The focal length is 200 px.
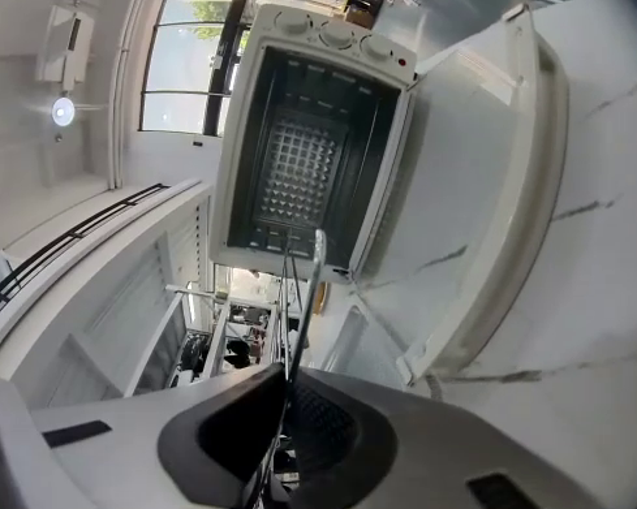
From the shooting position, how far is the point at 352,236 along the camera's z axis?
0.356 meters

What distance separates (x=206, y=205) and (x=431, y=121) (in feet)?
15.542

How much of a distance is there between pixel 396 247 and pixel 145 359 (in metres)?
1.518

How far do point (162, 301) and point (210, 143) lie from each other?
10.956ft

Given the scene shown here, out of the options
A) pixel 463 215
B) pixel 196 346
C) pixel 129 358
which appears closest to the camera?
pixel 463 215

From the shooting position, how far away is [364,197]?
341mm

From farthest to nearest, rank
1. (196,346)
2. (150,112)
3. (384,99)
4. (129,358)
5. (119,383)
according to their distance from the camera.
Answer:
(150,112) > (129,358) > (119,383) > (196,346) > (384,99)

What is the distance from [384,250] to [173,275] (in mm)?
3877

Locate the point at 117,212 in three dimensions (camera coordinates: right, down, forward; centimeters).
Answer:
(-318.2, -77.2, 220.8)

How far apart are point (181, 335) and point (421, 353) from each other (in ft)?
7.058

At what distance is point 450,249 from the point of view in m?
0.201

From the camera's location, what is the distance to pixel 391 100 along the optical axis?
0.939 feet

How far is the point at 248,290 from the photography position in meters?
4.945

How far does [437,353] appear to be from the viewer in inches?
5.03

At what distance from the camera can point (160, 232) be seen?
2.197m

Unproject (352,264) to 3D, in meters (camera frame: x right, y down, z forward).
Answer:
(0.061, 0.018, 0.354)

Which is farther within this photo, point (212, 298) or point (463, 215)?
point (212, 298)

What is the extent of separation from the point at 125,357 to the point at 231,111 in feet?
11.063

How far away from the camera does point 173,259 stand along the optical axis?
309.5cm

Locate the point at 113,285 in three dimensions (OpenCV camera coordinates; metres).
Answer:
(-2.431, 0.327, 1.597)

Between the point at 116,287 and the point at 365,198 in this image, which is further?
the point at 116,287

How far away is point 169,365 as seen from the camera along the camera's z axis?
129.5 centimetres

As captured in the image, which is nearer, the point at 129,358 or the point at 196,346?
the point at 196,346
